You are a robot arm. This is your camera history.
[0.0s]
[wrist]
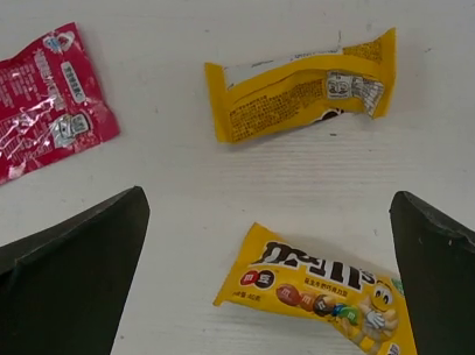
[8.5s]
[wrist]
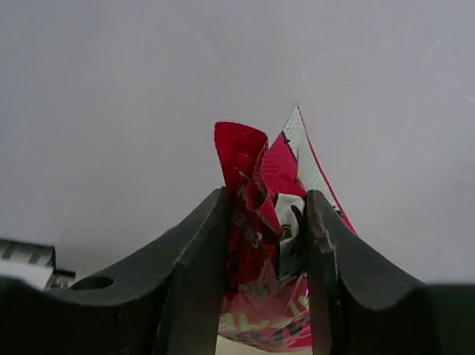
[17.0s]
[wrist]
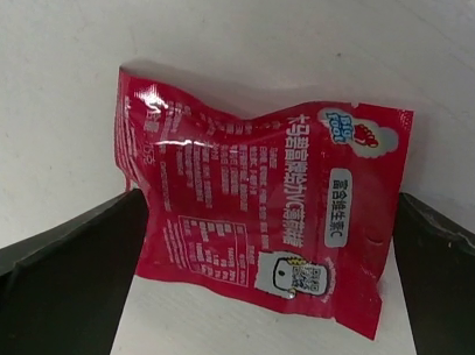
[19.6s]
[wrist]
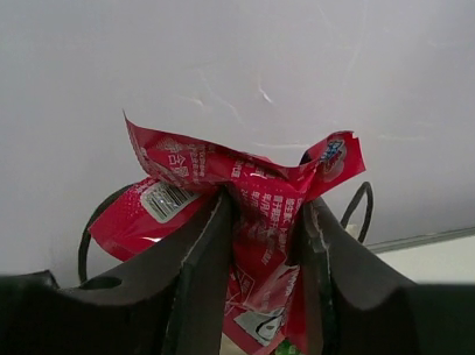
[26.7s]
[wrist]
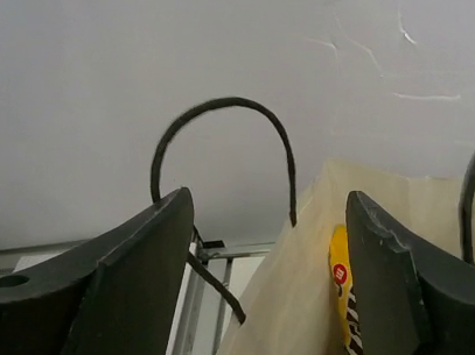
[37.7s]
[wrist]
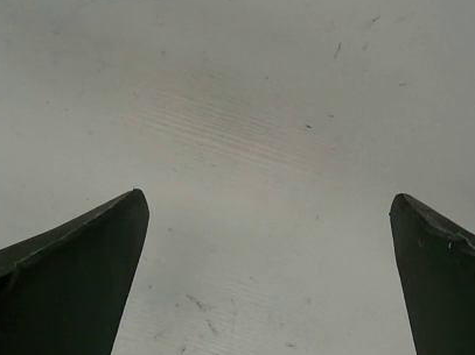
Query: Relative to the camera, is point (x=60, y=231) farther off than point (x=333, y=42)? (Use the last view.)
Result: no
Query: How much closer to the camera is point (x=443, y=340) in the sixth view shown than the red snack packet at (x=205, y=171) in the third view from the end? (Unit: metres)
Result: 0.035
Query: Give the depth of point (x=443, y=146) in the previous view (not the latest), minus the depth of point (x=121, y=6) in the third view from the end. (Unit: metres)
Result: 0.059
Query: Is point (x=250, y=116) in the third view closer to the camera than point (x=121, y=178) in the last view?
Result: yes
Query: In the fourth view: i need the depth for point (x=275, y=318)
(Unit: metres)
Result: 0.155
